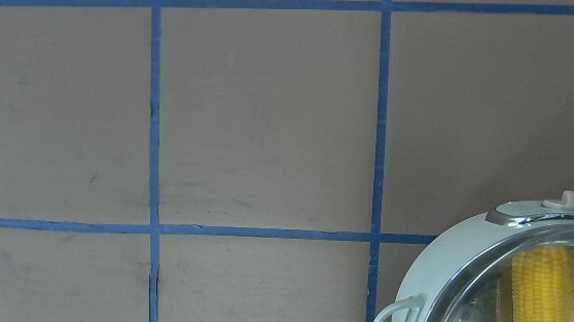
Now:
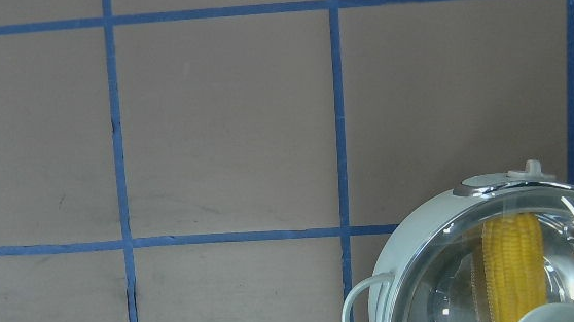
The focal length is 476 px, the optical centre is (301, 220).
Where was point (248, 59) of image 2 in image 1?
[295, 55]
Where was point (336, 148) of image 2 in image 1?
[375, 155]
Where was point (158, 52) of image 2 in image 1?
[204, 39]
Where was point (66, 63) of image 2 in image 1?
[109, 41]
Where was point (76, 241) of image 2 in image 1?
[103, 221]
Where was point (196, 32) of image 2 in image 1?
[245, 22]
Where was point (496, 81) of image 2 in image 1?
[544, 103]
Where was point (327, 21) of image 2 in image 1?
[379, 23]
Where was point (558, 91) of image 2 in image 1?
out of view
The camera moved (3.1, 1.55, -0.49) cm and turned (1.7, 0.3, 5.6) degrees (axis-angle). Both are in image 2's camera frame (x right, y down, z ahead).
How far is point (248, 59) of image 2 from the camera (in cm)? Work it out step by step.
In image 1: (295, 55)
Lens distortion: small
Without the rotation = (295, 55) rotated by (-1.7, -0.3, -5.6) degrees = (277, 72)
Parallax in x = 277 − 248 = 29 px
Pixels from centre = 277 − 301 = -24 px
Depth = (focal length × move right − pixels from centre × move ahead) ÷ parallax = (476 × 3.1 − (-24) × (-0.49)) ÷ 29 = (1475.6 − 11.76) ÷ 29 = 1463.84 ÷ 29 = 50.5 cm
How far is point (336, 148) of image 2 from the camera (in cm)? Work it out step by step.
In image 1: (375, 155)
Lens distortion: small
Without the rotation = (375, 155) rotated by (-1.7, -0.3, -5.6) degrees = (366, 163)
Parallax in x = 366 − 336 = 30 px
Pixels from centre = 366 − 301 = 65 px
Depth = (focal length × move right − pixels from centre × move ahead) ÷ parallax = (476 × 3.1 − 65 × (-0.49)) ÷ 30 = (1475.6 − (-31.85)) ÷ 30 = 1507.45 ÷ 30 = 50.2 cm
